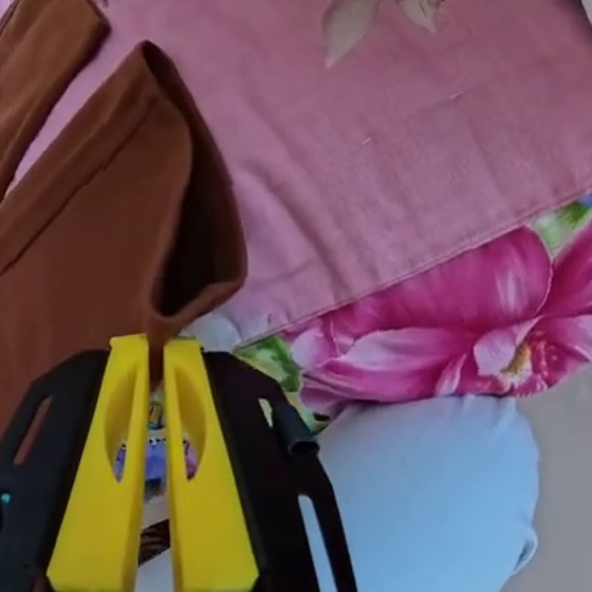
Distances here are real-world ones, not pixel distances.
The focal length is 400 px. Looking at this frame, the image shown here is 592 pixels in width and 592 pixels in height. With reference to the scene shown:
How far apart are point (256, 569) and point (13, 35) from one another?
1.584 feet

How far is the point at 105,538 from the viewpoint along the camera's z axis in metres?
0.06

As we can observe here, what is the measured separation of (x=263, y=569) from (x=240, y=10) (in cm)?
25.8

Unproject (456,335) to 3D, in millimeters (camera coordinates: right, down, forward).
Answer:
(83, 18, 206)

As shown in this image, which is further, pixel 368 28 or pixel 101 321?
pixel 101 321

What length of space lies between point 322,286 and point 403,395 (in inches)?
2.85

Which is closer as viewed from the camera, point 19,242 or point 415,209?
point 415,209

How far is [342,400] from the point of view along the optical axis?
221 mm

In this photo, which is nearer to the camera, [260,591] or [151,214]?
[260,591]

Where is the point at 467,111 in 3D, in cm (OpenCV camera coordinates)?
(8.2, -8.2, 17.4)

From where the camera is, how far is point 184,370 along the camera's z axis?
99mm

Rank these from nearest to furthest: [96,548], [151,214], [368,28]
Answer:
[96,548] < [368,28] < [151,214]

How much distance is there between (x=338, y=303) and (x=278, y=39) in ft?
0.46

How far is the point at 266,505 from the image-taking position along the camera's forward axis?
6.9cm

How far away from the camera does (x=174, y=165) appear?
0.21 metres

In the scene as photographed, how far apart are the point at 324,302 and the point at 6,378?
279mm

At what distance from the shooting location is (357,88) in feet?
0.61

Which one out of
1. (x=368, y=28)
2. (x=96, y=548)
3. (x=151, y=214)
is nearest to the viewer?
(x=96, y=548)

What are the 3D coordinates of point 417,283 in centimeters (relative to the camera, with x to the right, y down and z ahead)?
(5.7, -0.6, 19.0)

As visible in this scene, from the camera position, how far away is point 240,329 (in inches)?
8.51

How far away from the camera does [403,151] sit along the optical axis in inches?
7.15

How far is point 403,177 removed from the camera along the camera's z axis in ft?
0.60

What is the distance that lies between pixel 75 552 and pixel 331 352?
0.17m
